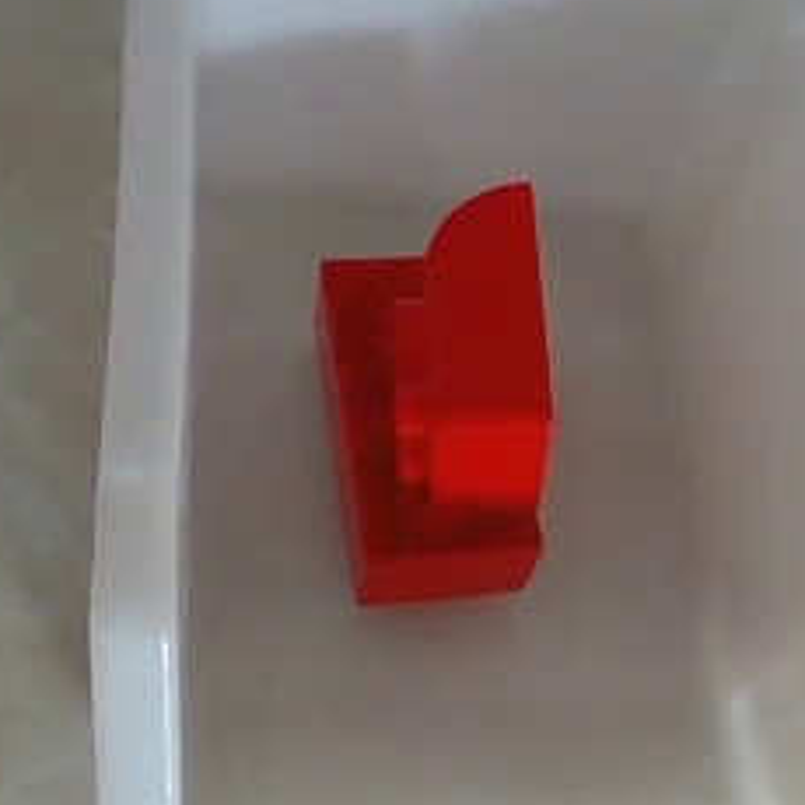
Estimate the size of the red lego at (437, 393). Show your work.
True size: about 6.2 cm
Opposite edges: (425, 255), (455, 596)
Apparent size = sqrt((455 - 425)^2 + (596 - 255)^2) = 342 px
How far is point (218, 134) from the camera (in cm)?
27.9
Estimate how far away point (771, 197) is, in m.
0.246
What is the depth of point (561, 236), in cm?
30.3
